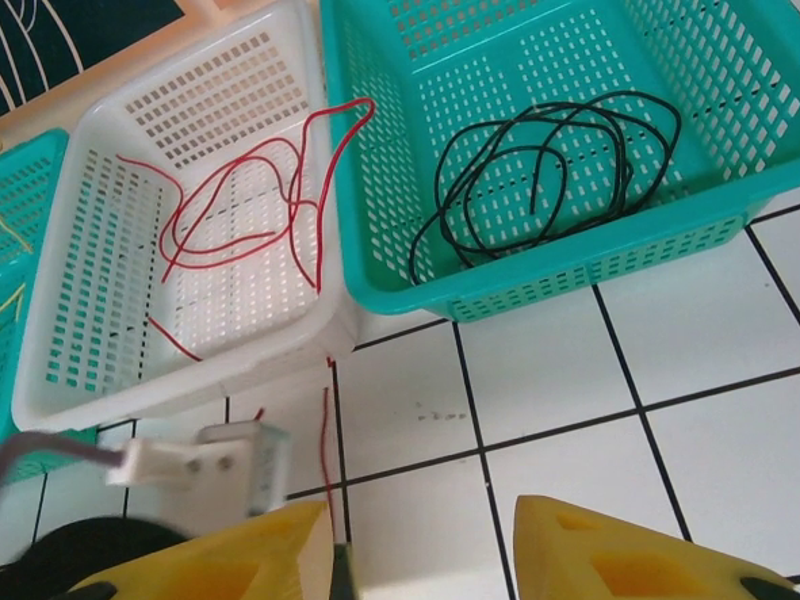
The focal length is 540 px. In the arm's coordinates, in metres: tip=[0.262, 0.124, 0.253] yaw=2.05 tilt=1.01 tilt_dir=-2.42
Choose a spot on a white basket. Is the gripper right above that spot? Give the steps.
White basket: at (57, 312)
Going straight down, the gripper lands at: (586, 590)
Error right in the picture ≈ -0.356 m
Error up in the picture ≈ 0.205 m
Picture right, in the arm's axes = (cos(yaw), sin(yaw)) = (cos(2.05), sin(2.05)) = (-0.461, 0.887)
Picture up, in the arm's axes = (-sin(yaw), cos(yaw)) = (-0.887, -0.461)
Move = error right × picture right + error up × picture up = -0.356 × (-0.461, 0.887) + 0.205 × (-0.887, -0.461) = (-0.018, -0.410) m
Target = tip + move = (0.262, 0.124) + (-0.018, -0.410) = (0.244, -0.286) m
Distance to move = √((-0.018)² + (-0.410)²) = 0.410 m
Lined up (within 0.02 m)? 0.410 ≥ 0.02, so no
